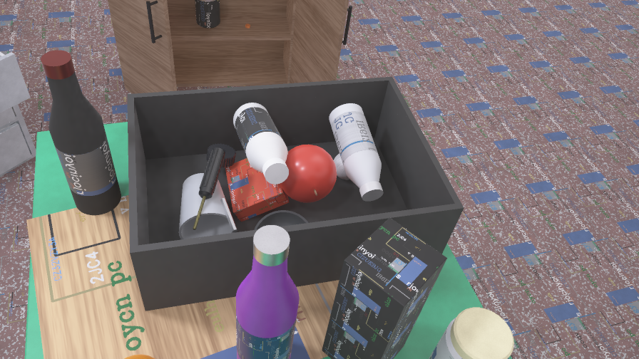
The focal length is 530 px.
From the lens, point x=344, y=221 is about 60.1 centimeters away.
The screwdriver at pixel x=210, y=178 sits 66.6 centimeters from the camera.
Along the camera's viewing axis, the box at pixel x=381, y=294 is 47.2 centimeters out.
The segment joining the screwdriver at pixel x=210, y=178 and the box at pixel x=381, y=294 has a length of 29.1 centimeters.
In the depth comparison of point x=55, y=281 and point x=585, y=354, the closer one is point x=55, y=281.
The distance from the camera to the bottle at pixel x=262, y=142 is 66.1 centimeters.
By my estimate, point x=158, y=238 is 69.8 centimeters from the camera.
The depth of point x=103, y=293 is 64.1 centimeters.
